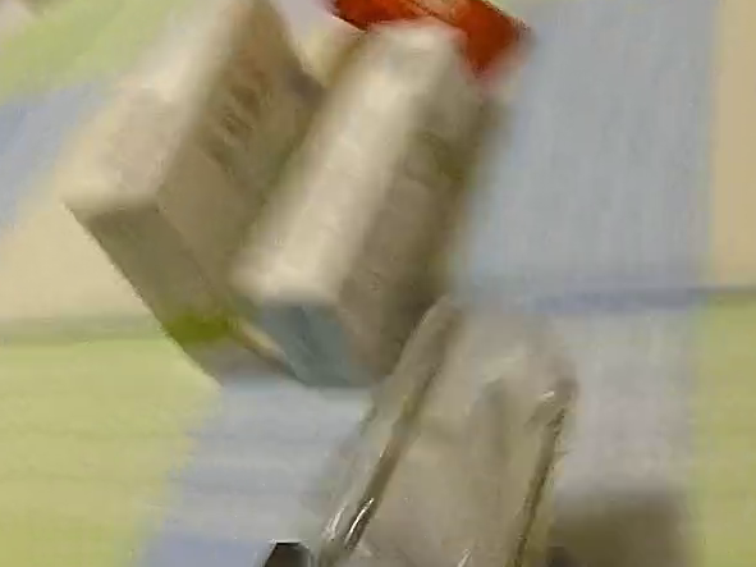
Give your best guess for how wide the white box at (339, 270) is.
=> 2.1 in
